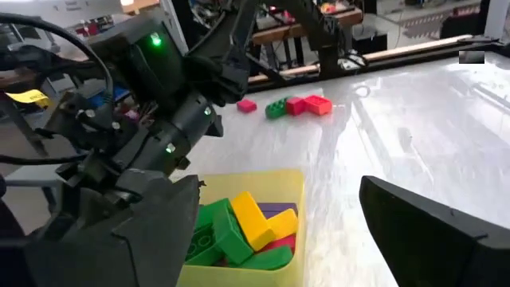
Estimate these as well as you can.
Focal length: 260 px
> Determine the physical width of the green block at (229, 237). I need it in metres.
0.024m
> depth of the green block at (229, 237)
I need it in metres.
0.238m
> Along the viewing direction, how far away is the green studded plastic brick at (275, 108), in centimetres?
59.7cm
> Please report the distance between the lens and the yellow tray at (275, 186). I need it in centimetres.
30.6cm
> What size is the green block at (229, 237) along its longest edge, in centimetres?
5.7cm
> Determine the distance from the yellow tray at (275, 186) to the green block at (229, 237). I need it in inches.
3.5in
